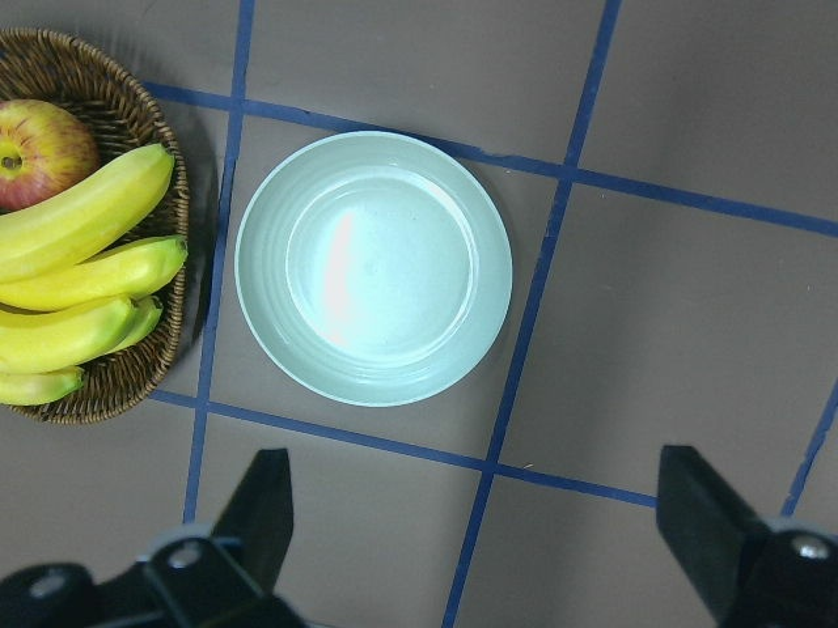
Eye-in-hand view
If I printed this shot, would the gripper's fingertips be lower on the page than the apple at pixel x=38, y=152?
Yep.
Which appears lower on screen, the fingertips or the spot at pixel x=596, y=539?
The spot at pixel x=596, y=539.
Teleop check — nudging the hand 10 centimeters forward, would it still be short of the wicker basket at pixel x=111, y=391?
Yep.
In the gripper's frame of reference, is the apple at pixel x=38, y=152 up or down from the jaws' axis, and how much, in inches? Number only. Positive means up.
4
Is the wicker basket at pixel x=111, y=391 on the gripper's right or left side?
left
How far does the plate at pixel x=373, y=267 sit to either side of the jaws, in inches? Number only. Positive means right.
-2
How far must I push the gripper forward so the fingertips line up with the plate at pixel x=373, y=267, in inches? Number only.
12
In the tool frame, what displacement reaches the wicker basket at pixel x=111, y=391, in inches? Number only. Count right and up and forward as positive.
(-10, -3, 11)
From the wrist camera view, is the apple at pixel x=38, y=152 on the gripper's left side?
Yep.
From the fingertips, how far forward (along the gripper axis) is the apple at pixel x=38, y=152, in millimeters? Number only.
238
